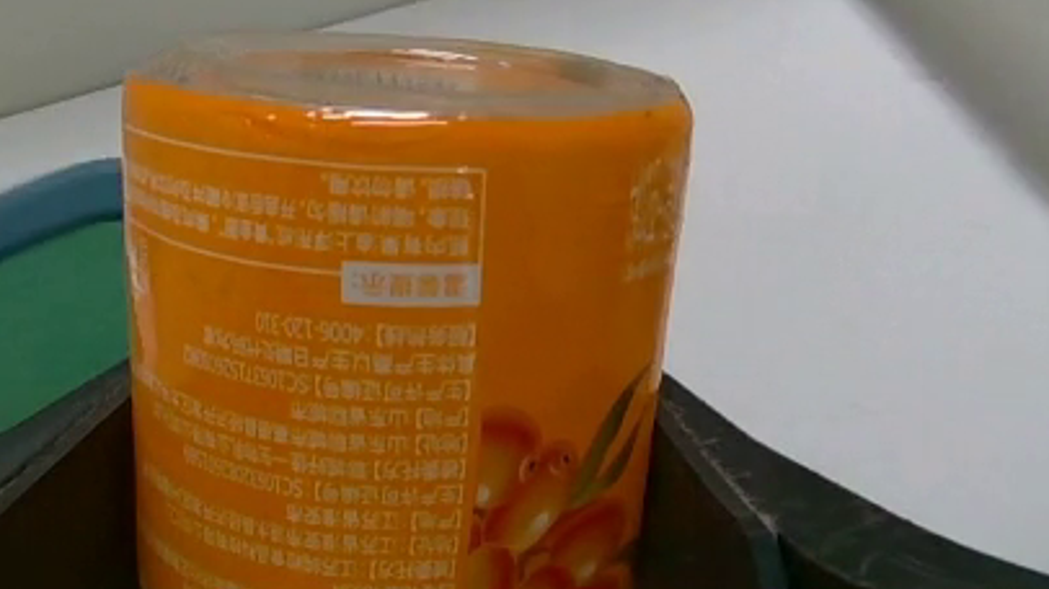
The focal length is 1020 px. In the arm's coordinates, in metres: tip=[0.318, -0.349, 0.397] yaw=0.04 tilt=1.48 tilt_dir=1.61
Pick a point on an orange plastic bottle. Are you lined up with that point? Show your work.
Orange plastic bottle: pixel (396, 412)
Where the gripper would land, going straight down: (391, 379)
Offset right in the picture ~ 0.001 m
Offset up in the picture ~ -0.026 m
Picture right, in the arm's axes = (cos(yaw), sin(yaw)) = (cos(0.04), sin(0.04)) = (0.999, 0.040)
Picture up, in the arm's axes = (-sin(yaw), cos(yaw)) = (-0.040, 0.999)
Move = offset right * picture right + offset up * picture up = 0.001 * (0.999, 0.040) + (-0.026) * (-0.040, 0.999) = (0.002, -0.026) m
Goal = tip + move = (0.318, -0.349) + (0.002, -0.026) = (0.320, -0.375) m
Distance to move = sqrt(0.002**2 + (-0.026)**2) = 0.026 m
Lined up (within 0.02 m)? 0.026 >= 0.02, so no
